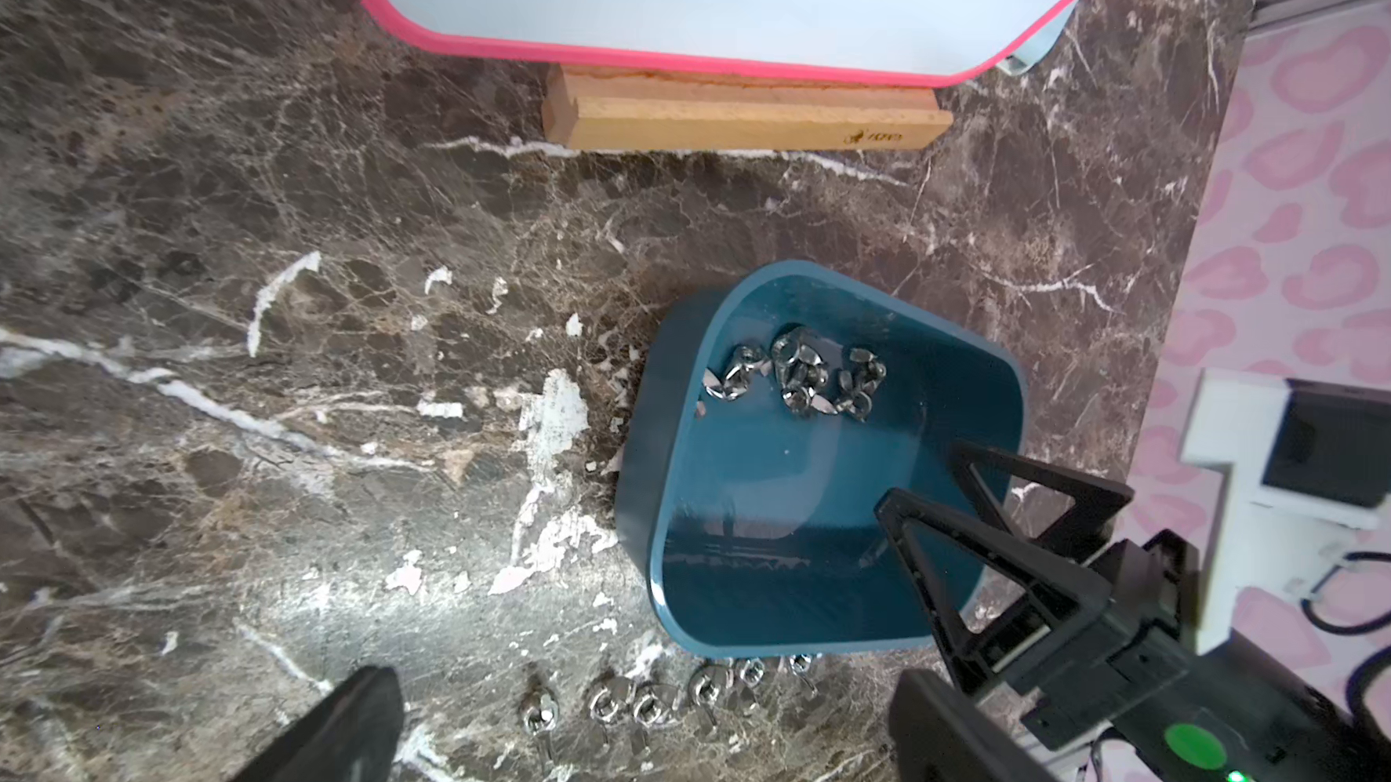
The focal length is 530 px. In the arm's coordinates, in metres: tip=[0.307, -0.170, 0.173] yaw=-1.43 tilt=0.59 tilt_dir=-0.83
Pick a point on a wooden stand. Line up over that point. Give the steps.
Wooden stand: pixel (611, 109)
Where the gripper would land: (468, 470)
Gap right in the picture ~ 0.039 m
Gap up in the picture ~ 0.126 m
Picture right, in the arm's axes = (cos(yaw), sin(yaw)) = (cos(-1.43), sin(-1.43)) = (0.140, -0.990)
Picture up, in the arm's axes = (-sin(yaw), cos(yaw)) = (0.990, 0.140)
Move = gap right * picture right + gap up * picture up = 0.039 * (0.140, -0.990) + 0.126 * (0.990, 0.140) = (0.130, -0.021) m
New position = tip + move = (0.307, -0.170) + (0.130, -0.021) = (0.437, -0.191) m
Length of the move = sqrt(0.130**2 + (-0.021)**2) = 0.132 m
Lined up to begin with (within 0.02 m)? 0.132 >= 0.02, so no
